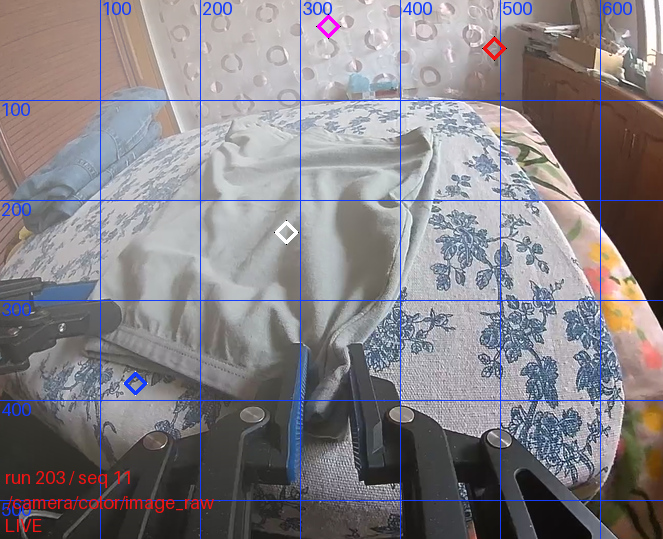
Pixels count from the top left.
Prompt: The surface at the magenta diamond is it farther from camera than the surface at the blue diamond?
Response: Yes.

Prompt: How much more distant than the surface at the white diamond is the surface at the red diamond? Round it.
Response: Around 127cm.

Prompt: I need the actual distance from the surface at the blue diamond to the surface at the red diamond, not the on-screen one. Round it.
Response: Around 224cm.

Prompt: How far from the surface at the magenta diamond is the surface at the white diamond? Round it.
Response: Around 201cm.

